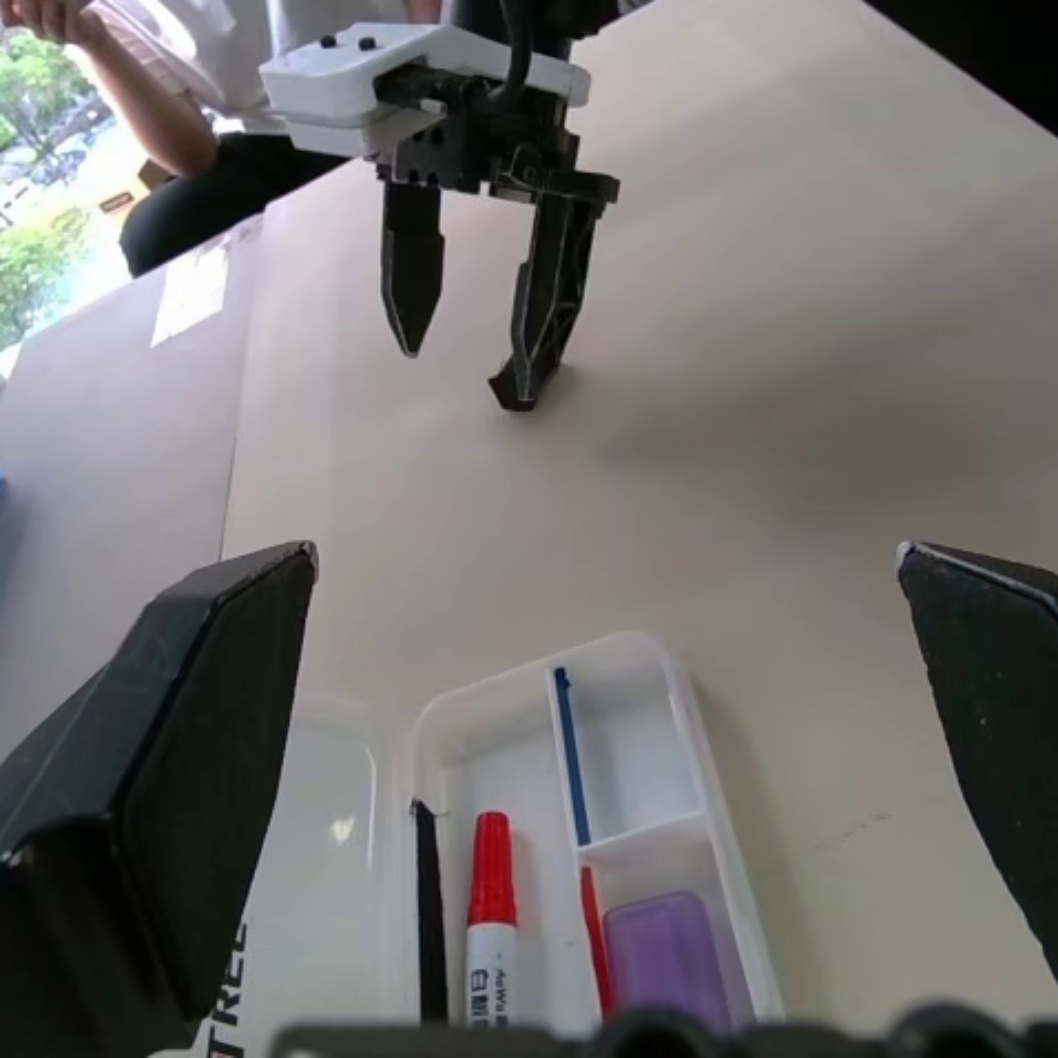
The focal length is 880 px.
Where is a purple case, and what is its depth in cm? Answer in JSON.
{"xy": [665, 966], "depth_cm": 20.2}
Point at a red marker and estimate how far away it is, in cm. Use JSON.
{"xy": [488, 919], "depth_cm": 22.9}
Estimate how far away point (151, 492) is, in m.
0.476
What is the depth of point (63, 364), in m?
0.655
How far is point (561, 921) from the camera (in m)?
0.232
